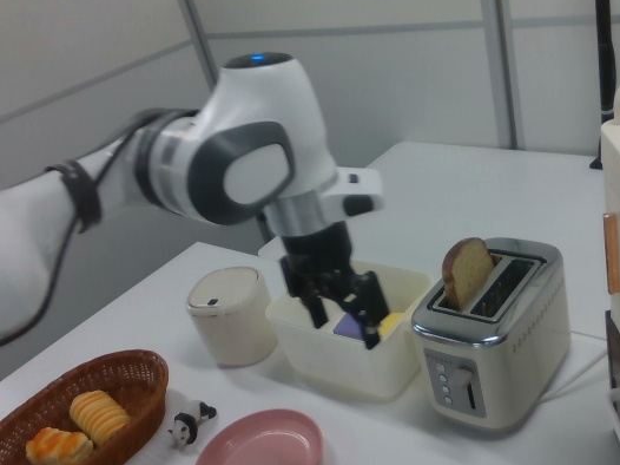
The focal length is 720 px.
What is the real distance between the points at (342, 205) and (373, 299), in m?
0.11
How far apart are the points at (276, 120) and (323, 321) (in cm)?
30.9
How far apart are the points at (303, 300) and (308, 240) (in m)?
0.13
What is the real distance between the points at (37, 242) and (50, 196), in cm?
10.2
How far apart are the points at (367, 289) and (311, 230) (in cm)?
9.1
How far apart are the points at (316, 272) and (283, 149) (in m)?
0.16
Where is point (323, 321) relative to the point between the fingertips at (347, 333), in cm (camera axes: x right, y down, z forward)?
-3.1, -1.3, 2.8
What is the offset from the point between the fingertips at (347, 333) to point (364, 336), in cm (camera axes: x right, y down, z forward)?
2.2, 0.0, -4.8
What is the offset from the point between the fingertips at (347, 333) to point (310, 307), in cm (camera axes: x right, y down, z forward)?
-4.5, -3.2, 0.5
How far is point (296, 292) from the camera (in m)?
0.88
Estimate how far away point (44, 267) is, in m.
0.55
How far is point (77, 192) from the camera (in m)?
0.66
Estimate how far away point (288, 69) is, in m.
0.67
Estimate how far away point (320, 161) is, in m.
0.72
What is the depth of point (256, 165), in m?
0.65
